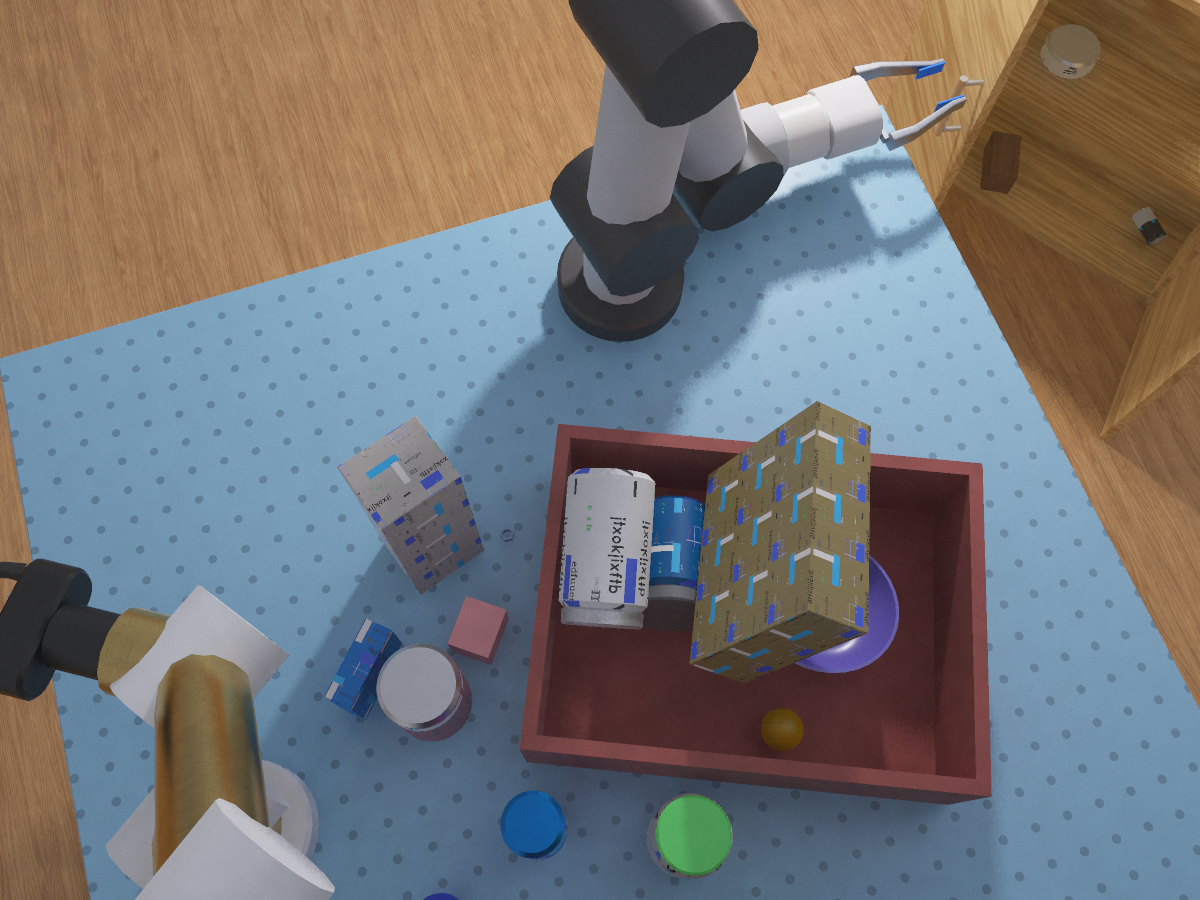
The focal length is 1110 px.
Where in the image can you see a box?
(363, 669)

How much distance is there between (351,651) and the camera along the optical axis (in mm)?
1019

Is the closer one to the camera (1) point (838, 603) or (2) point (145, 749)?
(1) point (838, 603)

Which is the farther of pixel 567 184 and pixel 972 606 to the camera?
pixel 567 184

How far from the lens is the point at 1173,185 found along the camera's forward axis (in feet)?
6.369

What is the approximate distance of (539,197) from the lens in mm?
2033

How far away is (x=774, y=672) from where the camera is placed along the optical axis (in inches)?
42.88

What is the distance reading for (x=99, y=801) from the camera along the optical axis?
41.06 inches

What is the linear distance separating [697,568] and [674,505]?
6.5 cm

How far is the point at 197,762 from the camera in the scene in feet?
2.497

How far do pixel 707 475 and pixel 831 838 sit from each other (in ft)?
1.183

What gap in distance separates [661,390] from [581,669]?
31.1 centimetres

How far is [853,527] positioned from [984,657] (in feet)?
0.654

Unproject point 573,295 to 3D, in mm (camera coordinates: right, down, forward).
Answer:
(-29, -166, 1199)

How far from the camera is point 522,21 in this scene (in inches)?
85.66

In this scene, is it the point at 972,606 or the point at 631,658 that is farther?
the point at 631,658

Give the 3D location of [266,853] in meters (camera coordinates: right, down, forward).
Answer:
(-0.197, 0.238, 0.657)

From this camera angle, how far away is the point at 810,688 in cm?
108.4

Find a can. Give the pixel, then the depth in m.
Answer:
[533, 825], 0.912 m
